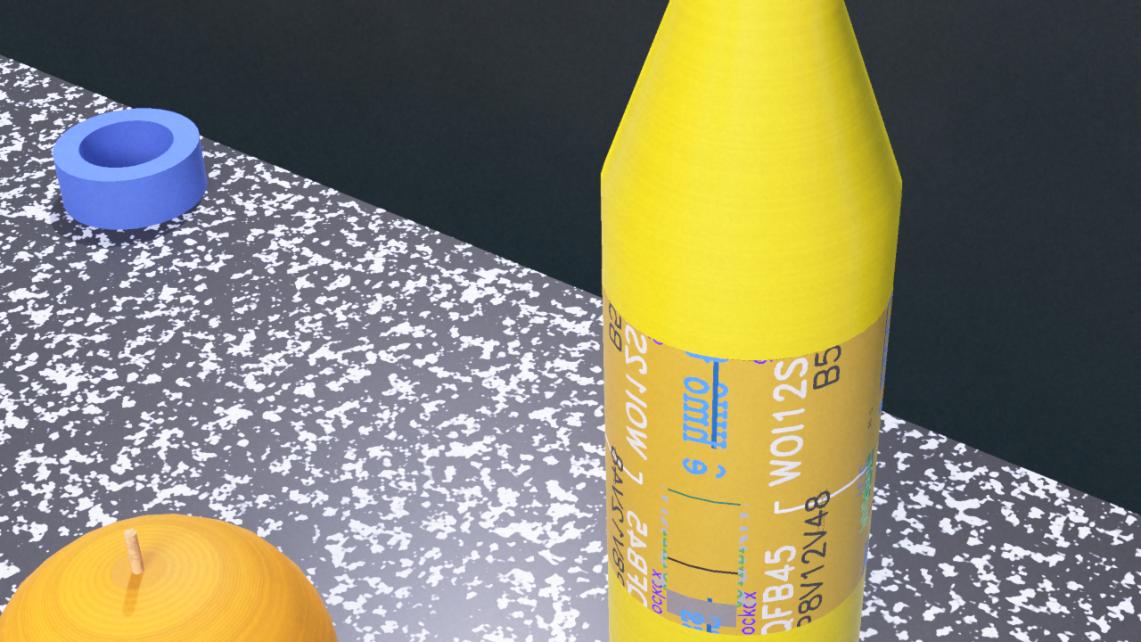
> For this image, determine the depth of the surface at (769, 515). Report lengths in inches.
Measured from the camera, the surface at (769, 515) is 14.7 in away.
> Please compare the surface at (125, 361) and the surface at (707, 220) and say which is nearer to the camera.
Of the two, the surface at (125, 361) and the surface at (707, 220), the one nearest the camera is the surface at (707, 220).
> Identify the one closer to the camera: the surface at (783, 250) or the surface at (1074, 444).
From the camera's viewpoint, the closer of the surface at (783, 250) and the surface at (1074, 444) is the surface at (783, 250).
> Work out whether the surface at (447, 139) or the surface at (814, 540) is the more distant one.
Of the surface at (447, 139) and the surface at (814, 540), the one farther from the camera is the surface at (447, 139).
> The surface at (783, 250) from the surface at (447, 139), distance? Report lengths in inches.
The vector from the surface at (783, 250) to the surface at (447, 139) has a length of 28.6 in.
